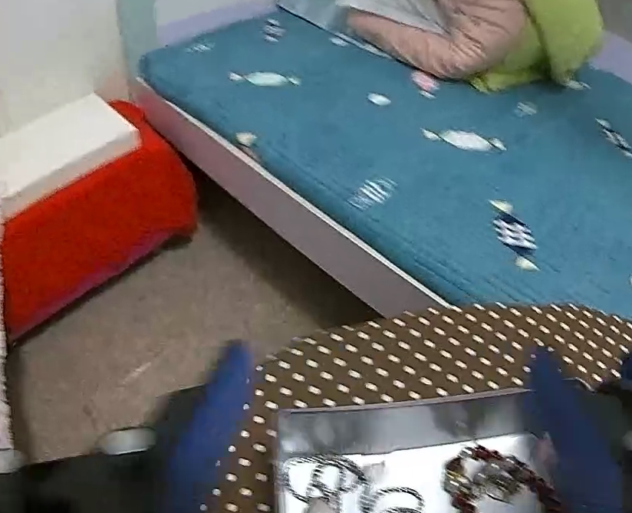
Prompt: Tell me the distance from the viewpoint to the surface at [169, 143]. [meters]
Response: 1.208 m or so.

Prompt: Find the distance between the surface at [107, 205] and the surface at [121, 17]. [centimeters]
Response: Around 52.3 cm.

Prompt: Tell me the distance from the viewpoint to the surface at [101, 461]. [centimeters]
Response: It's 7.4 cm away.

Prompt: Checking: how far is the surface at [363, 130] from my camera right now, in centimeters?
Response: It's about 95.8 cm away.

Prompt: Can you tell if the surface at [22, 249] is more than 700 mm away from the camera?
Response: Yep

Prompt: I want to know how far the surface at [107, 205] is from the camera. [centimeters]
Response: Its depth is about 102.5 cm.

